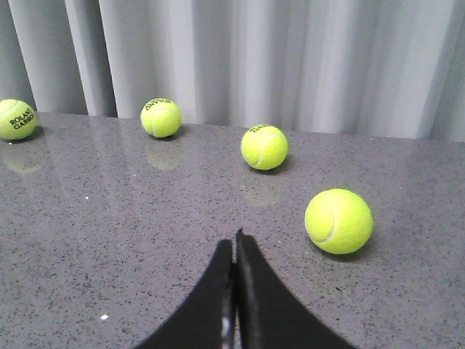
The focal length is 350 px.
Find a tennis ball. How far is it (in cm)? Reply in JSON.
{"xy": [338, 214], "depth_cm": 34.4}
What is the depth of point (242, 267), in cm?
9.3
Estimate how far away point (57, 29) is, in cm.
66.4
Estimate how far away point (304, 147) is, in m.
0.600
